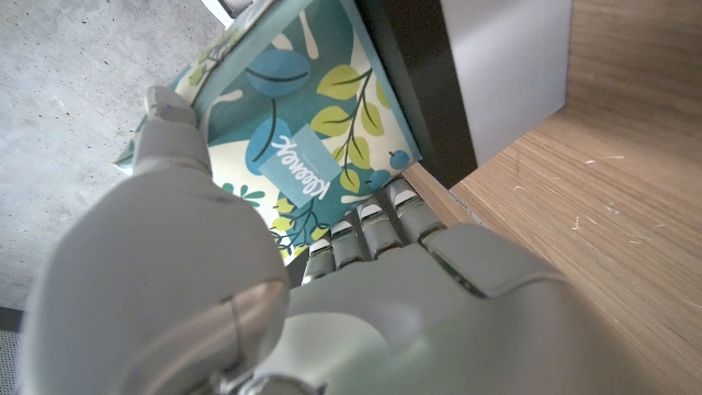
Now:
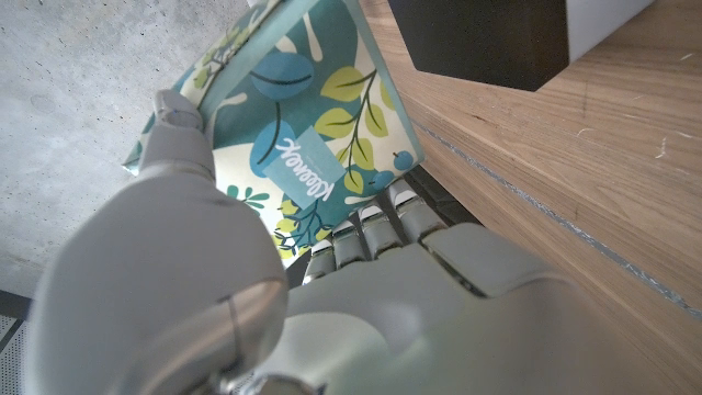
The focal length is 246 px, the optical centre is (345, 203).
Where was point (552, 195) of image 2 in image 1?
[499, 227]
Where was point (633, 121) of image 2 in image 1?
[554, 195]
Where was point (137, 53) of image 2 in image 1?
[80, 43]
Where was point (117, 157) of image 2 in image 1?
[68, 156]
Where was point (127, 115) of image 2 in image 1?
[75, 112]
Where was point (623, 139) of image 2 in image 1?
[548, 206]
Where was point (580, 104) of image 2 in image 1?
[514, 166]
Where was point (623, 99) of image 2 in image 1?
[546, 175]
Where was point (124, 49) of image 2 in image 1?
[64, 39]
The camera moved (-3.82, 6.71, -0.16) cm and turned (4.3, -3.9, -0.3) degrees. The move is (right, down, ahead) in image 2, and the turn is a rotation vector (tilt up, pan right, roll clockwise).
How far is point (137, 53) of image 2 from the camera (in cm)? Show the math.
In image 1: (80, 43)
Lens distortion: small, but non-square pixels can throw off triangulation
Depth by eye ≈ 72.3 cm
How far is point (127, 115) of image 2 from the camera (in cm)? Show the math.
In image 1: (75, 112)
Lens distortion: small, but non-square pixels can throw off triangulation
Depth by eye ≈ 79.2 cm
